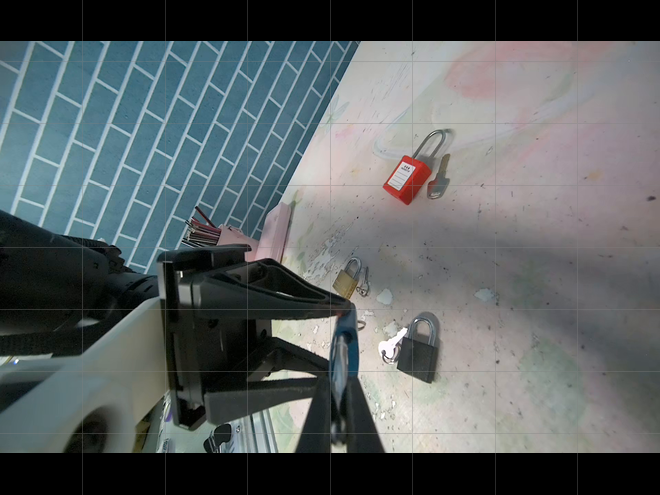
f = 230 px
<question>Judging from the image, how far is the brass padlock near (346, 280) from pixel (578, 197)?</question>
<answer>Around 22.6 centimetres</answer>
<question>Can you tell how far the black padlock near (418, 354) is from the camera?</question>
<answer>Around 20.3 centimetres</answer>
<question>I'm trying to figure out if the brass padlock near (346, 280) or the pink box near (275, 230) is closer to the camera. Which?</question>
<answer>The brass padlock</answer>
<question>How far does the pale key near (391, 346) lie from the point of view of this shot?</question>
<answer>Around 23.9 centimetres</answer>
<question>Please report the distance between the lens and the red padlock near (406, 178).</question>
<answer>Around 27.5 centimetres</answer>
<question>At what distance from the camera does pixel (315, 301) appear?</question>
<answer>Around 13.2 centimetres</answer>
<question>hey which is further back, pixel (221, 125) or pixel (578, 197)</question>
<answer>Pixel (221, 125)</answer>
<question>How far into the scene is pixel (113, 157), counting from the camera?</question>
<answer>Around 51.9 centimetres</answer>
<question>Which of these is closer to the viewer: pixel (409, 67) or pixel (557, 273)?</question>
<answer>Pixel (557, 273)</answer>
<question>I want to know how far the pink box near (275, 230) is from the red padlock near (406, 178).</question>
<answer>Around 32.7 centimetres</answer>
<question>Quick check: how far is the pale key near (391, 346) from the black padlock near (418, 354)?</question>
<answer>Around 3.9 centimetres</answer>
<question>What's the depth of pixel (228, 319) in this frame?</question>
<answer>Around 14.6 centimetres</answer>
